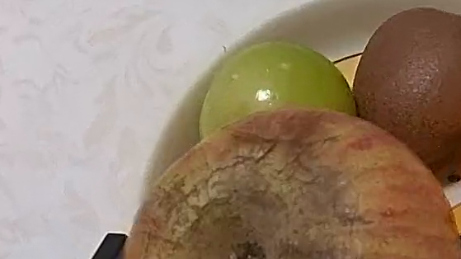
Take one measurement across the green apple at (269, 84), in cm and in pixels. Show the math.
Physical size ≈ 4.6 cm
Edges: (206, 93), (341, 74)
Size in the image = √((341 − 206)² + (93 − 74)²) = 136 px
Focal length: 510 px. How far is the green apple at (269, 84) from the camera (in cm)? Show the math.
Distance from the camera = focal length × physical size / size in the image = 510 × 4.6 / 136 = 17.2 cm
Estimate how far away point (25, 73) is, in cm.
26.1
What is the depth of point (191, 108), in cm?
18.7
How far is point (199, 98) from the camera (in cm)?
18.9
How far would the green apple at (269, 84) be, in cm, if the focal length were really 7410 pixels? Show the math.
Distance from the camera = focal length × physical size / size in the image = 7410 × 4.6 / 136 = 250.6 cm
